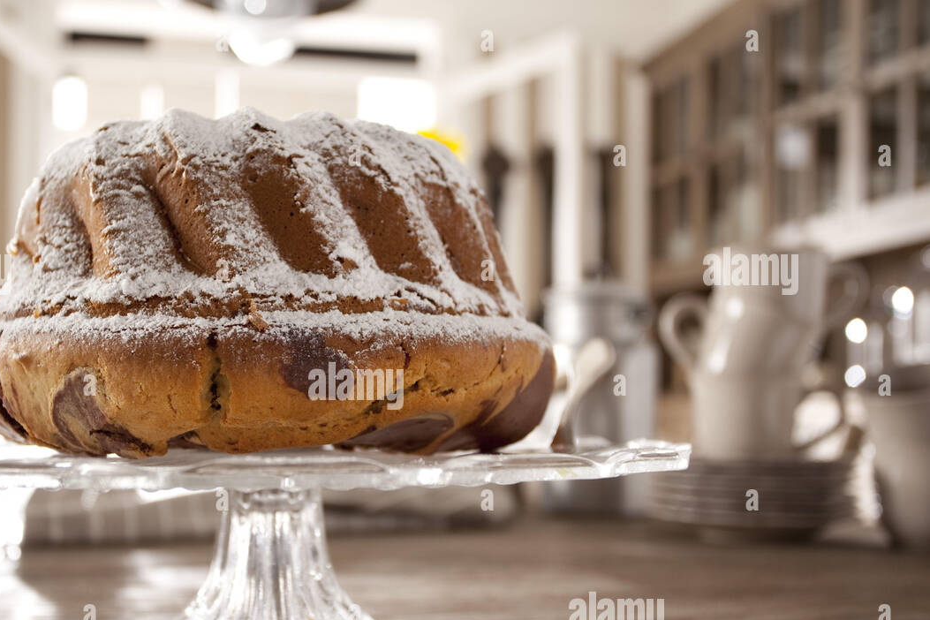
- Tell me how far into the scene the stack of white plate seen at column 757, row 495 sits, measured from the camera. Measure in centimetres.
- 93.5cm.
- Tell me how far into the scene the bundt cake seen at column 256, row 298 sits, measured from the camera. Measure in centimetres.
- 51.2cm.
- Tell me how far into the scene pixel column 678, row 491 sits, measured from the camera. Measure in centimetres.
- 96.2cm.
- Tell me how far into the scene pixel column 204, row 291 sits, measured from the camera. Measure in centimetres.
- 51.4cm.
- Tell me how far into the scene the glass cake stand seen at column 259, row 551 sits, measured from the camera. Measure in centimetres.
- 58.2cm.
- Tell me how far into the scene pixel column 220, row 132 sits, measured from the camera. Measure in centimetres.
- 54.9cm.
